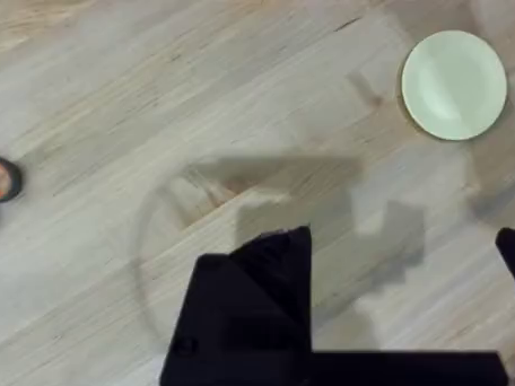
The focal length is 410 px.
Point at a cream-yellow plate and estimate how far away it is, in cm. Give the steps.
Position in the image: (454, 84)
Edges: (415, 46), (492, 123)
Size in pixels = √((492 − 415)² + (123 − 46)²) = 109 px
Physical size ≈ 11.6 cm
Depth = focal length × physical size ÷ size in pixels = 410 × 11.6 ÷ 109 = 43.6 cm
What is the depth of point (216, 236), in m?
0.41
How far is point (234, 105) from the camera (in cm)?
41.2
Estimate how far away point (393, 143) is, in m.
0.43
